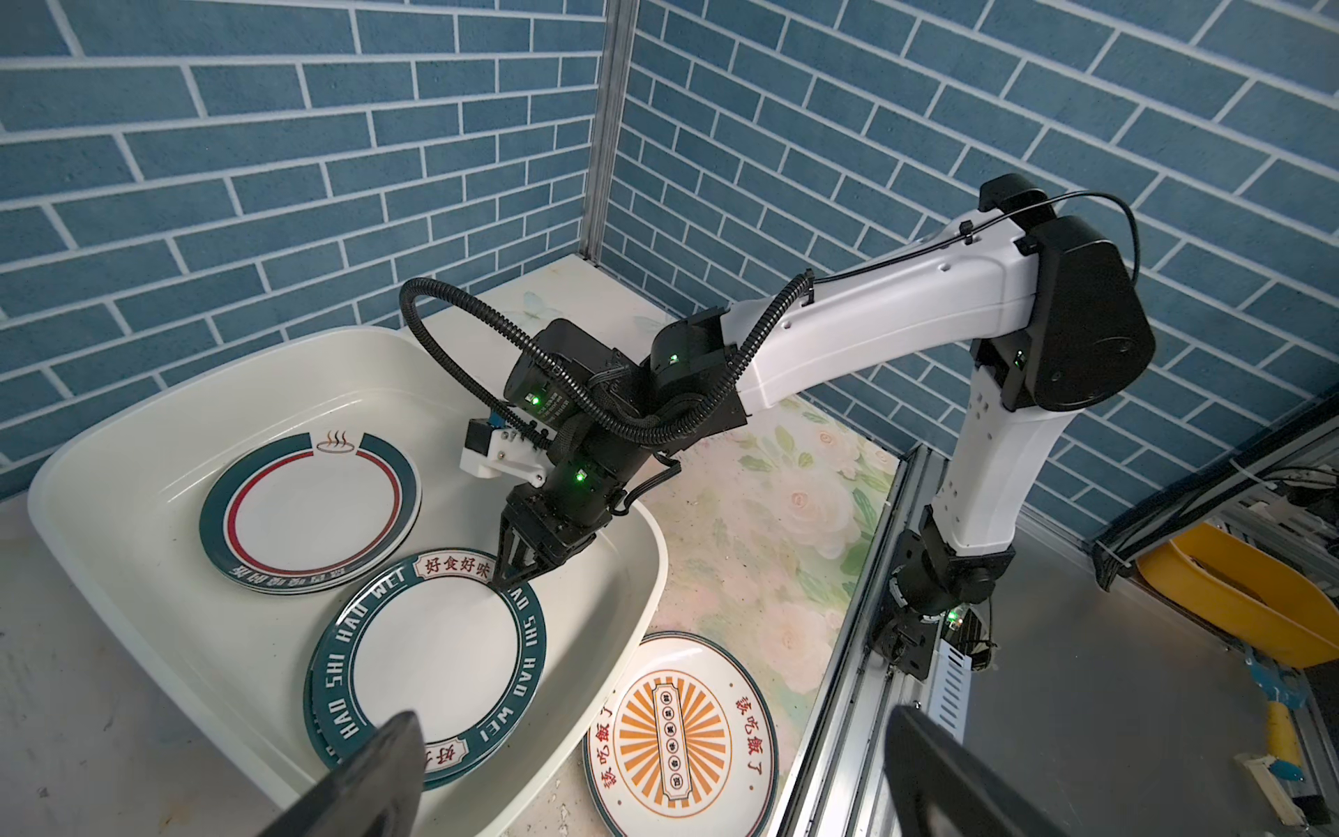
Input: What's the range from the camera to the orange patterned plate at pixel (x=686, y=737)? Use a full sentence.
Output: Looking through the camera, the orange patterned plate at pixel (x=686, y=737) is about 434 mm away.
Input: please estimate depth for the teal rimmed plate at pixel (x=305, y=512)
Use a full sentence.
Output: Relative to the camera, the teal rimmed plate at pixel (x=305, y=512) sits at a depth of 459 mm.
